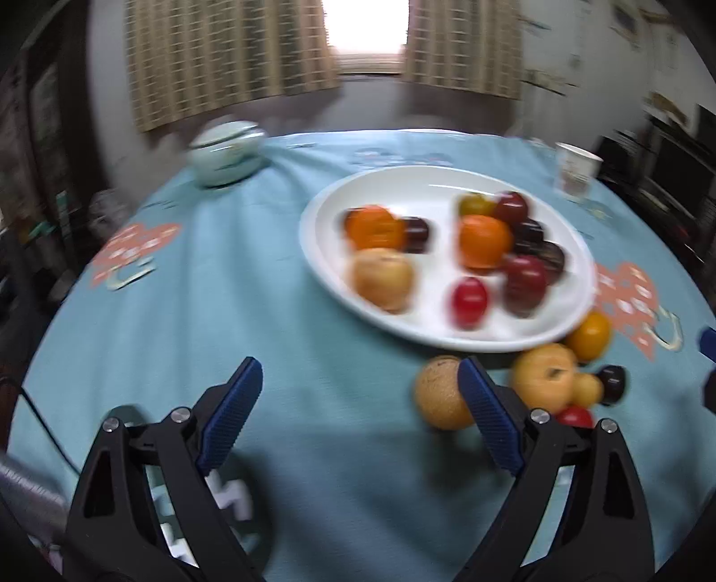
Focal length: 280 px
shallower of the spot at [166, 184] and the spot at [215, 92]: The spot at [166, 184]
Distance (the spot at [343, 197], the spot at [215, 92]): 967 millimeters
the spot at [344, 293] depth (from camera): 157 millimeters
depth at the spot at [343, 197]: 267 millimeters
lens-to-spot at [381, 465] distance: 118 millimeters
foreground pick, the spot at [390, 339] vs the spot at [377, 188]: The spot at [390, 339]
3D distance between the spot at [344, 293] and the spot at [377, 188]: 175 millimeters
